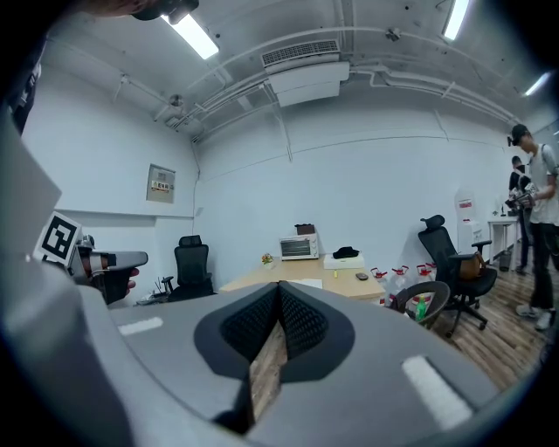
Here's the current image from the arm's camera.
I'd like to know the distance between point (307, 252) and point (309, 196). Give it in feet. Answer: 2.3
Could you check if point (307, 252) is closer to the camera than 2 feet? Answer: no
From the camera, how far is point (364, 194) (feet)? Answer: 4.6
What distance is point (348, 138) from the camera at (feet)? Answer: 4.8
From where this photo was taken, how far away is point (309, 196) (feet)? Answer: 5.3
